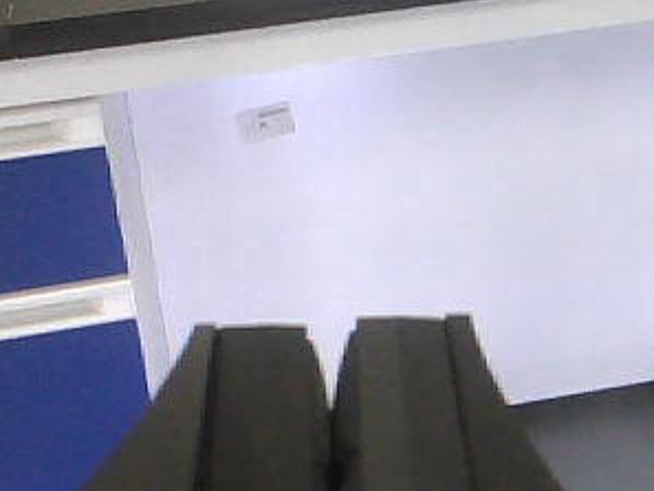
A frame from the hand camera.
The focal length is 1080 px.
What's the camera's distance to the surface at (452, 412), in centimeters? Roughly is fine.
10 cm
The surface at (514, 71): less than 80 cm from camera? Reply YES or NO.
NO
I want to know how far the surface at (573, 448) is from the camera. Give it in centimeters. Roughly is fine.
137 cm
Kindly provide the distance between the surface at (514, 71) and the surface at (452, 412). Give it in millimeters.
1106 mm
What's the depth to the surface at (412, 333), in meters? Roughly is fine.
0.11 m
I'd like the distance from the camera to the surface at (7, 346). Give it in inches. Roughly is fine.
31 in
